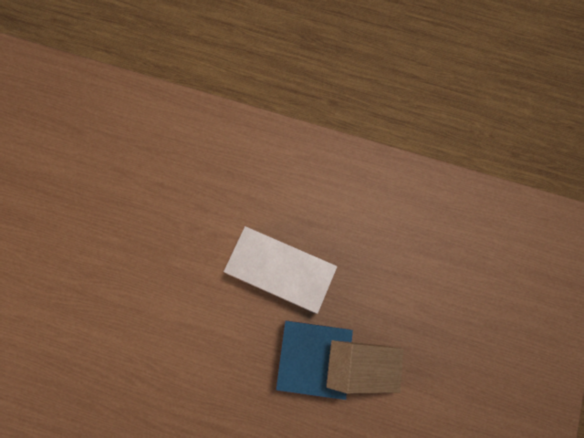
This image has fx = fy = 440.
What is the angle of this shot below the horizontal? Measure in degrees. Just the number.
78
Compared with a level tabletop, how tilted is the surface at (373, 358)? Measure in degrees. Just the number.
41
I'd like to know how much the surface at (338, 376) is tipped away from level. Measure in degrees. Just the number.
49
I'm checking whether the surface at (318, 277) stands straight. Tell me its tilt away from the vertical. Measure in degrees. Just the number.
90
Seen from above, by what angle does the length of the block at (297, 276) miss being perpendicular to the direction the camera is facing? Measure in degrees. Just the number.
24
